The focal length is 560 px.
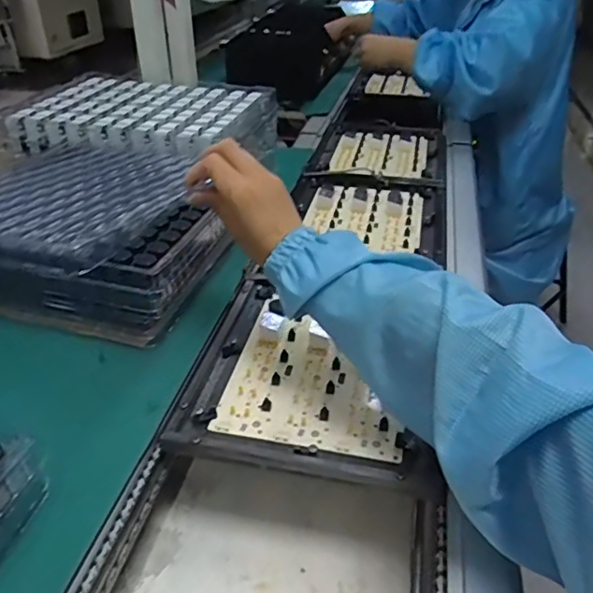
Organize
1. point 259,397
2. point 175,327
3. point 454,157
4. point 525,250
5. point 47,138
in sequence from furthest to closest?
point 525,250, point 454,157, point 47,138, point 175,327, point 259,397

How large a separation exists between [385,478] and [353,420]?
0.071 meters

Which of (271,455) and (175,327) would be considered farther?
(175,327)

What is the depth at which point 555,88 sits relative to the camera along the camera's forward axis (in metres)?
1.157

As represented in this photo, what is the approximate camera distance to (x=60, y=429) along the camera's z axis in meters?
0.475

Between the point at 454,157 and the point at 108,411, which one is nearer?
the point at 108,411

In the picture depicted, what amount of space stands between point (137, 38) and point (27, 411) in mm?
771

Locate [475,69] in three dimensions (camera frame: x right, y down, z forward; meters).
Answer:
(0.346, -0.438, 1.075)

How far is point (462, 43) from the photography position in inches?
42.07

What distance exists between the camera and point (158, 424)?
48.1 centimetres

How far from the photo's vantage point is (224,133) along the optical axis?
2.620 feet

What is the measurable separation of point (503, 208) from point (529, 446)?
118.3 cm

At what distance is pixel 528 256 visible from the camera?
148.8 cm

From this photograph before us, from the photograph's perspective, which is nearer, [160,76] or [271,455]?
[271,455]

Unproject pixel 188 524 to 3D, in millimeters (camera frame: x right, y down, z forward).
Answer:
(-103, 217, 529)

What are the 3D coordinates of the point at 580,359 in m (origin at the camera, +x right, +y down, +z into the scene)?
(0.159, 0.035, 0.312)

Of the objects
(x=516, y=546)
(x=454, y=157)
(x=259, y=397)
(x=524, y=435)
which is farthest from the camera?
(x=454, y=157)

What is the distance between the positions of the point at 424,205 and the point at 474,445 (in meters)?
0.578

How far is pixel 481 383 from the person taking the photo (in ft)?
1.120

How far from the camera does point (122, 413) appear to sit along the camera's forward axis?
1.603ft

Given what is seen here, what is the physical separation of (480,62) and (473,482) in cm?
95.9

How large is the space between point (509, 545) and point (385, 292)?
0.180 m

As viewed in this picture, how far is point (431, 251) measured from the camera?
0.725 meters
